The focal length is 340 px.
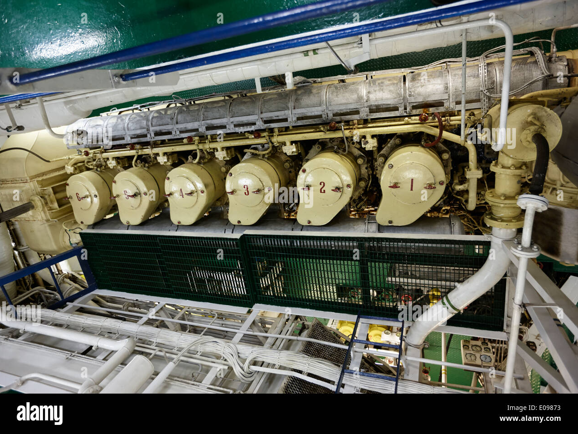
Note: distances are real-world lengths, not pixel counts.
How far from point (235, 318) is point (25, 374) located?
6.76ft

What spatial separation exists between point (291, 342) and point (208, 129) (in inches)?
90.7

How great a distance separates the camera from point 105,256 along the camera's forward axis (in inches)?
169

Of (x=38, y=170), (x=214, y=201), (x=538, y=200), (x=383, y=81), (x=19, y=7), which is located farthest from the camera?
(x=38, y=170)

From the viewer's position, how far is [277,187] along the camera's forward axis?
3346 mm

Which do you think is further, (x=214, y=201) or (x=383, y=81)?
(x=214, y=201)

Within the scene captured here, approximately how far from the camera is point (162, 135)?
363cm

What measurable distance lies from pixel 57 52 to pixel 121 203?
2.05 meters

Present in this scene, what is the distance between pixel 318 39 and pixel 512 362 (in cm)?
206

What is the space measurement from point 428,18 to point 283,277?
261 centimetres

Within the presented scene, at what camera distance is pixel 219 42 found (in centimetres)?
221

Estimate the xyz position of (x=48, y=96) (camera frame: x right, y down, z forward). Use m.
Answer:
(-2.44, -1.22, 3.41)

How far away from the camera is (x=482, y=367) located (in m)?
2.55

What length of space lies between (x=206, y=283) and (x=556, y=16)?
12.3 ft

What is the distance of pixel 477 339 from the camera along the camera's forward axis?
14.3 ft

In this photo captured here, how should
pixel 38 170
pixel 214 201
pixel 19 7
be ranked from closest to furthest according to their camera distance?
pixel 19 7
pixel 214 201
pixel 38 170

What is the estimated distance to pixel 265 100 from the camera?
3156 mm

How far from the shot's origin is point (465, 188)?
2907 millimetres

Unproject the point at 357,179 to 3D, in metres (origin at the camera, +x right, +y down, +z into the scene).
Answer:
(0.67, -0.37, 3.29)

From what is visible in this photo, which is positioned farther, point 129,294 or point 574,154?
point 129,294

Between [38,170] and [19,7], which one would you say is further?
[38,170]

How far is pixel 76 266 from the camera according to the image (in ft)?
18.1

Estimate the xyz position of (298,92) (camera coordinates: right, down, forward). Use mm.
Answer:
(82, -1119, 3043)
